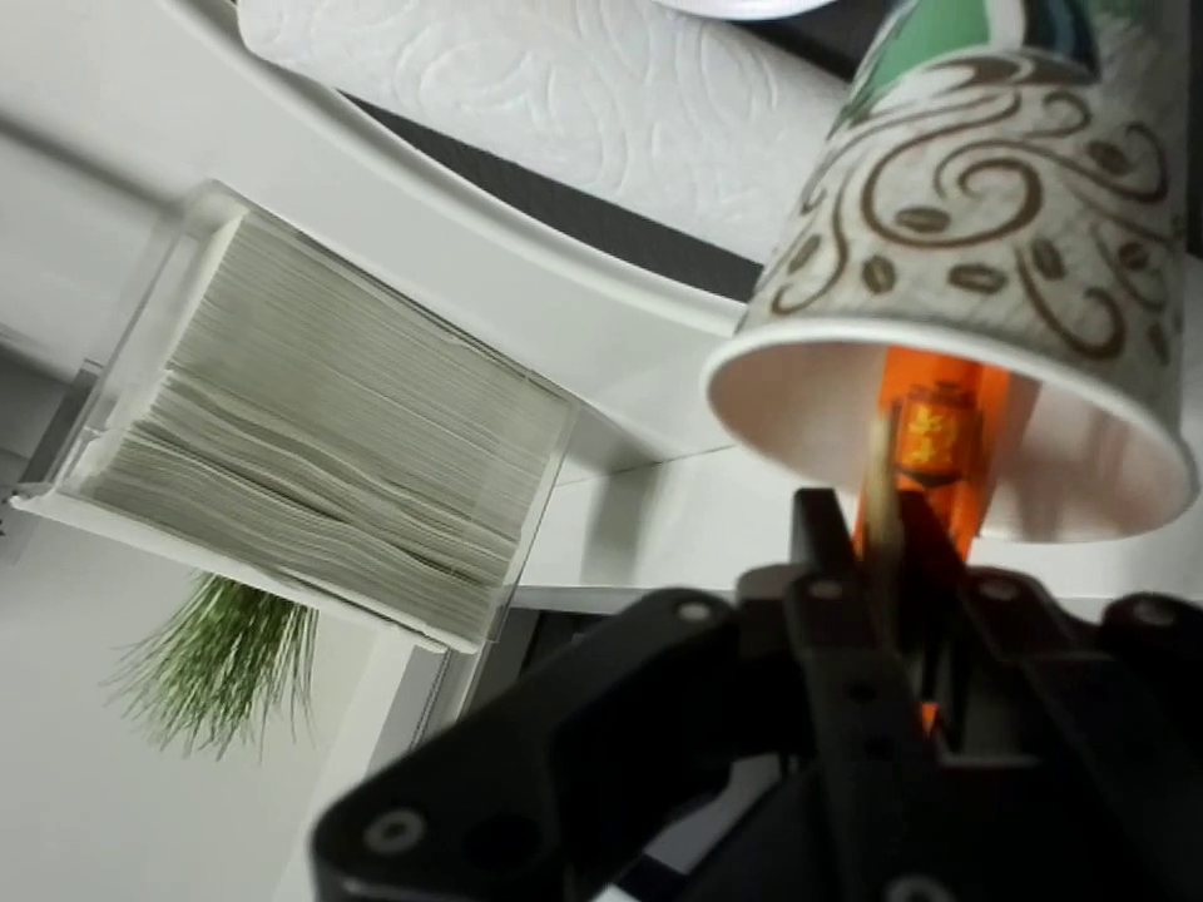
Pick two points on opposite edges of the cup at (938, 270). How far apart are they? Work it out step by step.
Physical span ≈ 7.0 cm
Edges: (763, 270), (1181, 270)
Apparent span = 1181 − 763 = 418 px
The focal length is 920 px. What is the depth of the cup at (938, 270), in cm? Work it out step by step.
Depth = focal length × physical span ÷ apparent span = 920 × 7.0 ÷ 418 = 15.4 cm
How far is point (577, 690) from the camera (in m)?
0.103
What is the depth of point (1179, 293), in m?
0.156
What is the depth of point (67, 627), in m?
1.148
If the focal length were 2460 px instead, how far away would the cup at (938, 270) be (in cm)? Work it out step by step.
Depth = focal length × physical span ÷ apparent span = 2460 × 7.0 ÷ 418 = 41.2 cm
